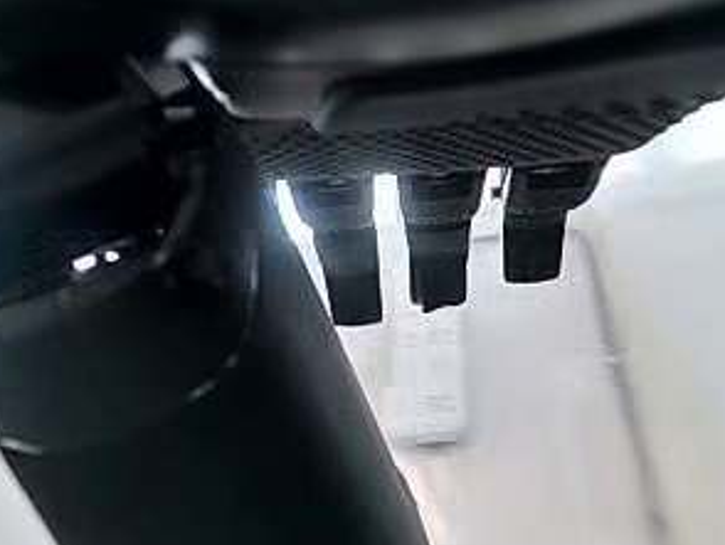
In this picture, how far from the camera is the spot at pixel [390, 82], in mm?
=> About 58 millimeters
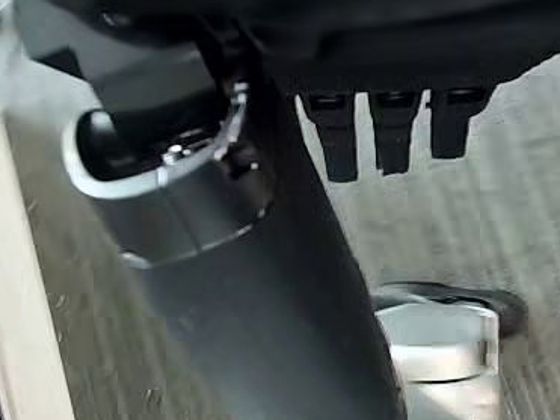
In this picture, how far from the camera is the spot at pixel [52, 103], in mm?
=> About 817 millimeters
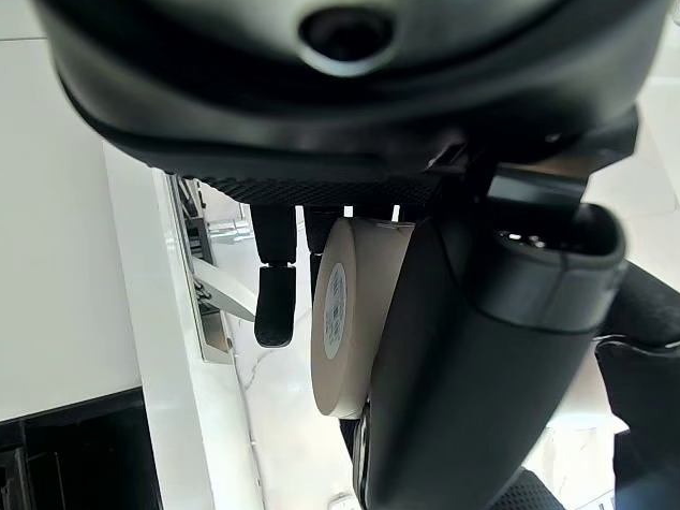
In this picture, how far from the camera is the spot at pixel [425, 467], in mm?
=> About 67 millimeters
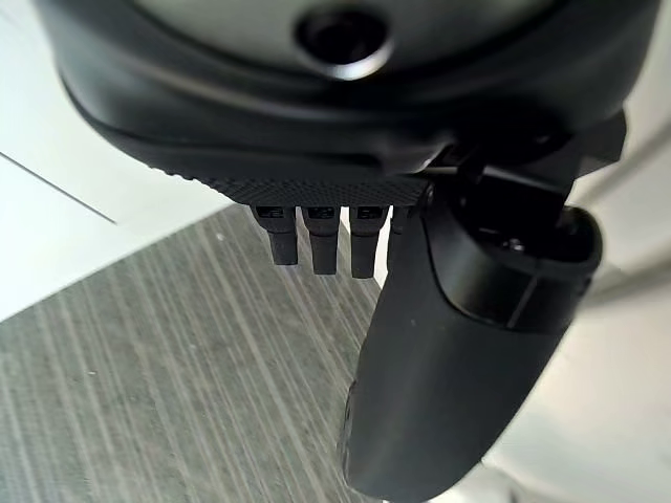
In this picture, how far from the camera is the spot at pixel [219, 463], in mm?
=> About 533 millimeters
